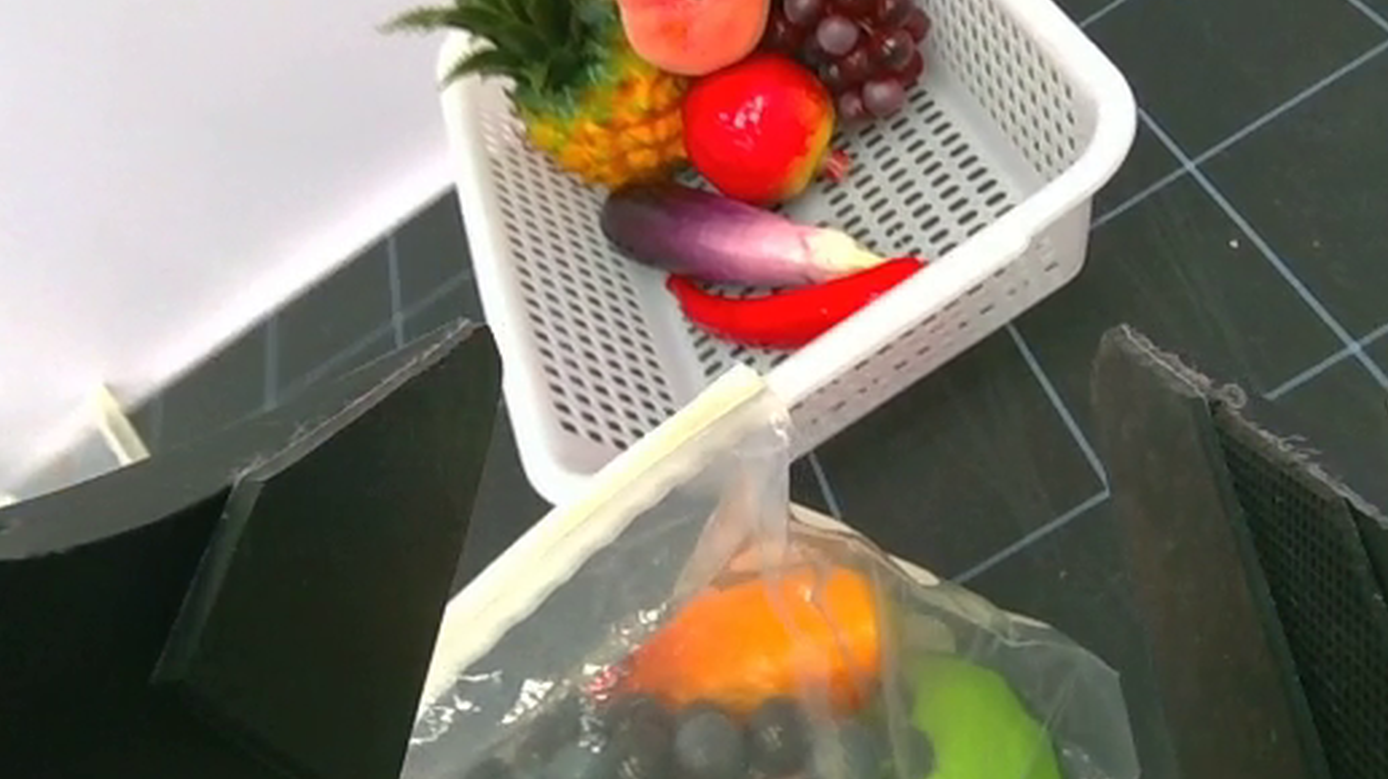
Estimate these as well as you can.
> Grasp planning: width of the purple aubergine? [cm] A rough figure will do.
Side to side, the width of the purple aubergine is about 4 cm.
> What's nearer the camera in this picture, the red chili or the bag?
Out of the red chili and the bag, closest to the camera is the bag.
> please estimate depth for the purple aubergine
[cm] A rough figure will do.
Measured from the camera, the purple aubergine is 51 cm away.
